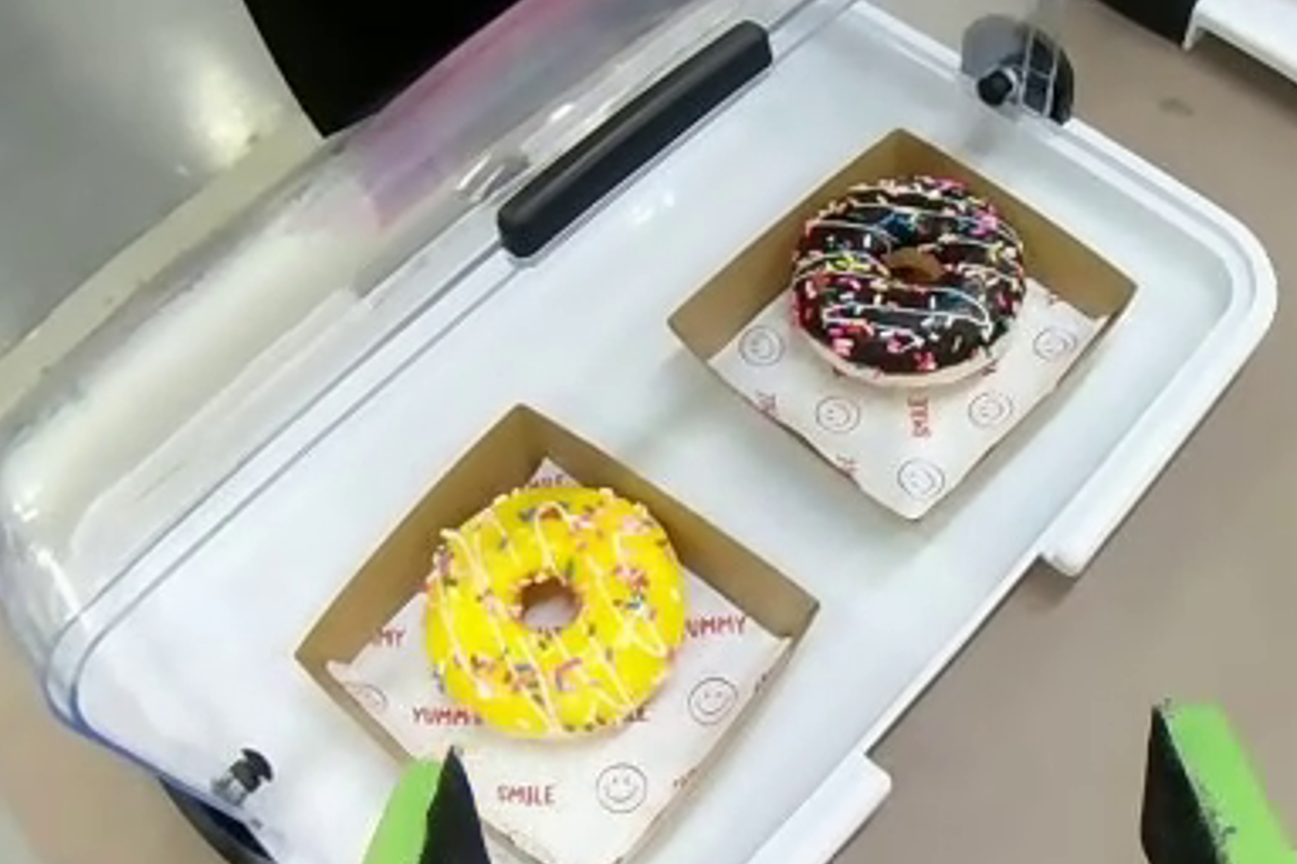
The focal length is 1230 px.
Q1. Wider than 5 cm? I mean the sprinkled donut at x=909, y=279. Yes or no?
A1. Yes.

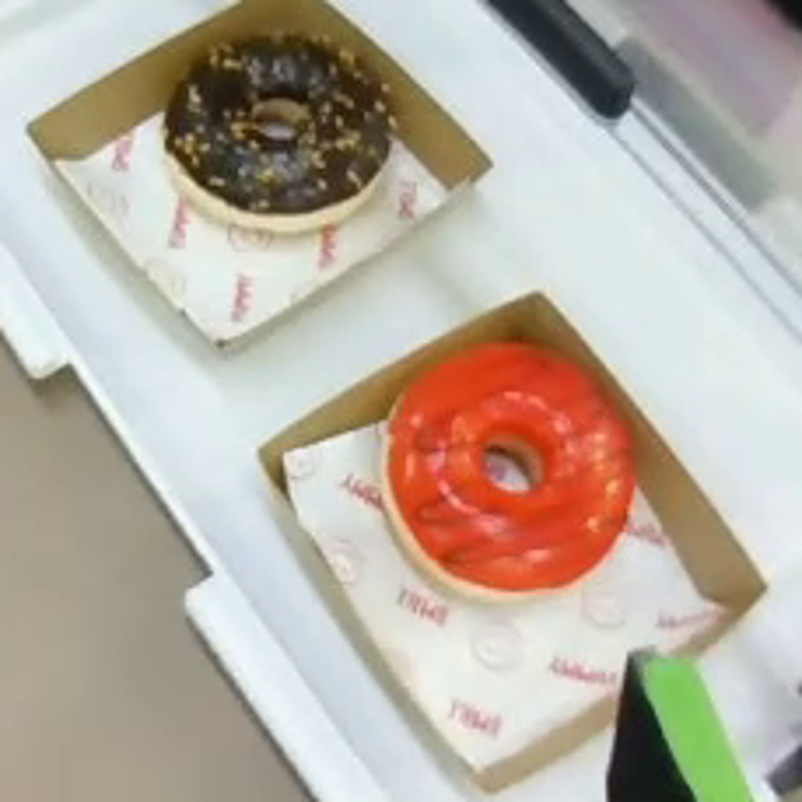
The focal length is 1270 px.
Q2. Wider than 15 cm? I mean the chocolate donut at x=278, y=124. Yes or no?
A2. No.

